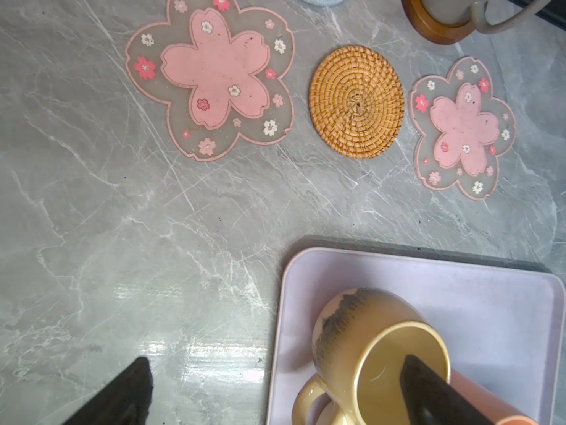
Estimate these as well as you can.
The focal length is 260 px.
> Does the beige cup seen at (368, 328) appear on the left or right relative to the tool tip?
right
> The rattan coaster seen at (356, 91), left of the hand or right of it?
right
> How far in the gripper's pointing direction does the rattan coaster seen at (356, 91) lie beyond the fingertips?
23.3 centimeters
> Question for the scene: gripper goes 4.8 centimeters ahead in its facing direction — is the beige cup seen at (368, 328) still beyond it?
yes
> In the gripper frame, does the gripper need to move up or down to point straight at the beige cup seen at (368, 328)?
down
